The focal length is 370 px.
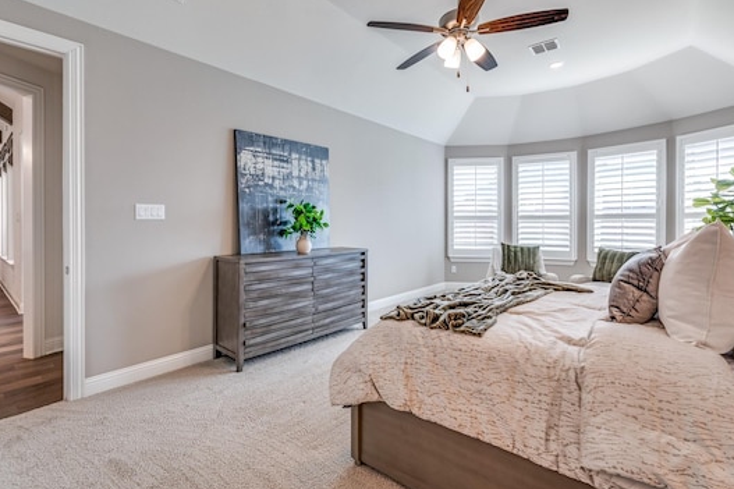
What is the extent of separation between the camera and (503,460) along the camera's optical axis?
4.83 feet

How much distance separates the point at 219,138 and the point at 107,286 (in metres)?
1.50

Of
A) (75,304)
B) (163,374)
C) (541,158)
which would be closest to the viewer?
(75,304)

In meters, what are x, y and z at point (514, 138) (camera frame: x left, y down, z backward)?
(-2.45, -1.79, -6.15)

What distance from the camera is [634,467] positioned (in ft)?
3.80

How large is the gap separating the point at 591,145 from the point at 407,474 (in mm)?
5737

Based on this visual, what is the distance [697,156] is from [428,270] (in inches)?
150

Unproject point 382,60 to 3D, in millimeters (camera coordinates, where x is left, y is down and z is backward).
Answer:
(-167, -2100, -4085)

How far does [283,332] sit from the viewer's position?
3339 mm

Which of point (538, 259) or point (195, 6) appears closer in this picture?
point (195, 6)

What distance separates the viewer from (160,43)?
9.14 feet

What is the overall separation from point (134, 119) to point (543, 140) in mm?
5783

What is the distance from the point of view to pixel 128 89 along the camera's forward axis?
2671 mm

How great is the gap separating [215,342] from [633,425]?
3.06m

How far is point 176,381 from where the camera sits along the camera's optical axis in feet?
9.42

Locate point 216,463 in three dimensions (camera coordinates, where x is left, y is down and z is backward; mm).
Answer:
(776, 1115, -1934)

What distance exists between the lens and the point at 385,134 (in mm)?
5175

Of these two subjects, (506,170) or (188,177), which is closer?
(188,177)

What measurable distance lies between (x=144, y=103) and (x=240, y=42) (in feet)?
3.22

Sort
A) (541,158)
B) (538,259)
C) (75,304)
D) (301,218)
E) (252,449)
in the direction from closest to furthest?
(252,449), (75,304), (301,218), (538,259), (541,158)

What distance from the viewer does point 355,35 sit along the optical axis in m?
3.59

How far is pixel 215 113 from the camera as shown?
10.5 feet
